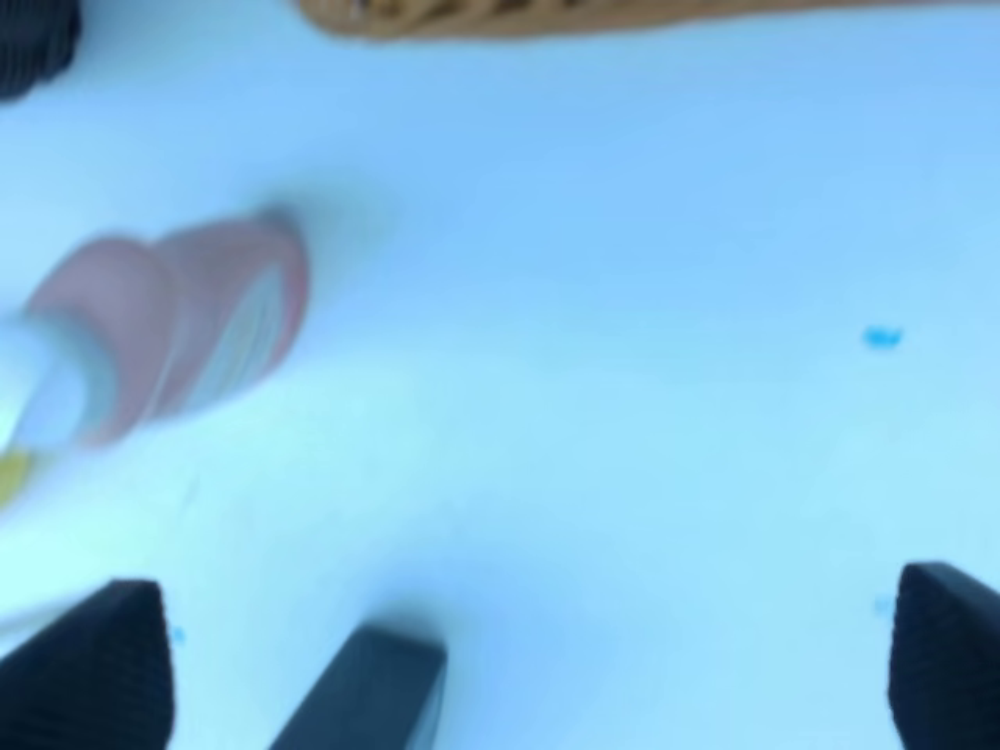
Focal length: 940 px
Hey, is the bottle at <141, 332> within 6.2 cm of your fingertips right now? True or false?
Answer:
false
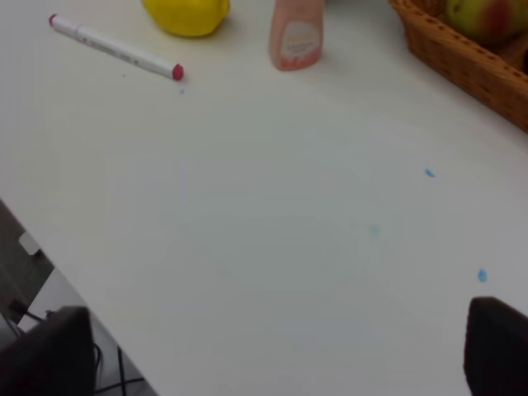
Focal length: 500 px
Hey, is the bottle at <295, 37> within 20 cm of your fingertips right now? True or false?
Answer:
false
